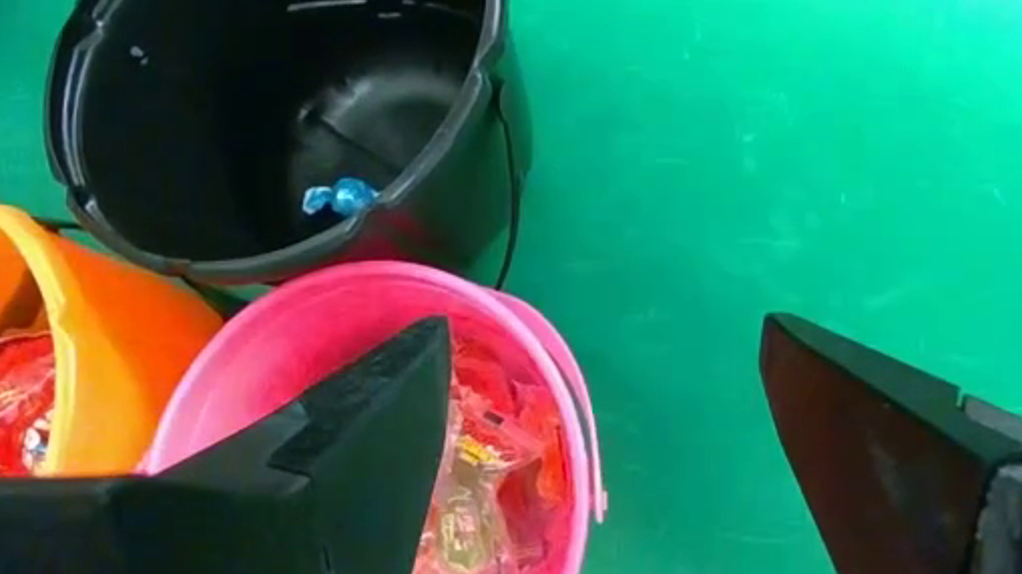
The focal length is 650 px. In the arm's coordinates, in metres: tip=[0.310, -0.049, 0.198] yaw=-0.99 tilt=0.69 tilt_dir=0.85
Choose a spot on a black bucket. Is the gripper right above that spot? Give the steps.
Black bucket: pixel (284, 57)
Spot straight below the gripper: (672, 402)
Error right in the image ≈ -0.185 m
Error up in the image ≈ 0.168 m
Image right, in the arm's axes = (cos(yaw), sin(yaw)) = (cos(-0.99), sin(-0.99)) = (0.549, -0.836)
Image up, in the arm's axes = (-sin(yaw), cos(yaw)) = (0.836, 0.549)
Move = error right × image right + error up × image up = -0.185 × (0.549, -0.836) + 0.168 × (0.836, 0.549) = (0.039, 0.247) m
Target = tip + move = (0.310, -0.049) + (0.039, 0.247) = (0.349, 0.198) m
Distance to move = √(0.039² + 0.247²) = 0.250 m
Lined up (within 0.02 m)? 0.250 ≥ 0.02, so no
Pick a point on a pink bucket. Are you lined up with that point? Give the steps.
Pink bucket: pixel (314, 326)
Spot straight below the gripper: (672, 402)
Error right in the image ≈ -0.124 m
Error up in the image ≈ 0.021 m
Image right, in the arm's axes = (cos(yaw), sin(yaw)) = (cos(-0.99), sin(-0.99)) = (0.549, -0.836)
Image up, in the arm's axes = (-sin(yaw), cos(yaw)) = (0.836, 0.549)
Move = error right × image right + error up × image up = -0.124 × (0.549, -0.836) + 0.021 × (0.836, 0.549) = (-0.051, 0.115) m
Target = tip + move = (0.310, -0.049) + (-0.051, 0.115) = (0.259, 0.066) m
Distance to move = √((-0.051)² + 0.115²) = 0.126 m
Lined up (within 0.02 m)? 0.126 ≥ 0.02, so no
